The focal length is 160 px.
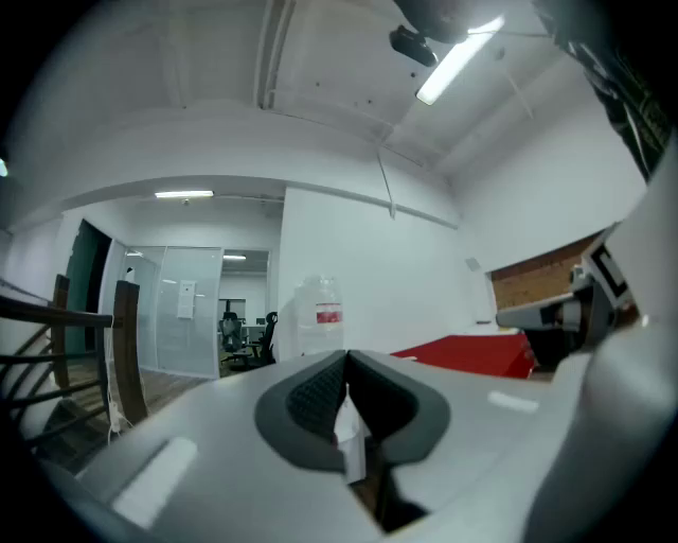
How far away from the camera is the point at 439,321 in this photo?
133.6 cm

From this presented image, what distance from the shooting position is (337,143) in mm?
1403

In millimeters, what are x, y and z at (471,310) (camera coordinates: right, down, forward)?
(1570, 461, 1564)

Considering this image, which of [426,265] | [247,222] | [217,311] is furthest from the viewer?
[247,222]

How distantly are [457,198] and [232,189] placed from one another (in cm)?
273.7

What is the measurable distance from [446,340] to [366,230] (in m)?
1.168

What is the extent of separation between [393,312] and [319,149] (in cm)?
160.8

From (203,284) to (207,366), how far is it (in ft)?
4.487

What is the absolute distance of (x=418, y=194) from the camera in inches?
64.05

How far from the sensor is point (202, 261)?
2.225 metres

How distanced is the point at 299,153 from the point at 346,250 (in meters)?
0.981

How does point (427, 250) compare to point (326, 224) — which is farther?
point (427, 250)

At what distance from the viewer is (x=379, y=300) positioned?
46.10 inches

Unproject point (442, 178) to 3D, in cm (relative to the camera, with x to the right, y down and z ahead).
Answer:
(156.0, -142.4, 200.0)

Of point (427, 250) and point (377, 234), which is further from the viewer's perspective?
point (427, 250)

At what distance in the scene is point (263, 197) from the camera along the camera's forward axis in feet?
7.271

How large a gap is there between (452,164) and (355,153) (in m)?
1.633

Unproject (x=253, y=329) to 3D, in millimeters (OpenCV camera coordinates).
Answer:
(-2178, 1454, 3611)

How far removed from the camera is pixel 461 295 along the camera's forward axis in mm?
1535

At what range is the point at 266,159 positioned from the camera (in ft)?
3.509

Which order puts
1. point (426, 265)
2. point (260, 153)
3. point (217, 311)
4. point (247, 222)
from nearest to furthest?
point (260, 153), point (426, 265), point (217, 311), point (247, 222)

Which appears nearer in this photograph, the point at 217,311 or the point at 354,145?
the point at 354,145

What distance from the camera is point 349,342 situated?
1.027 m
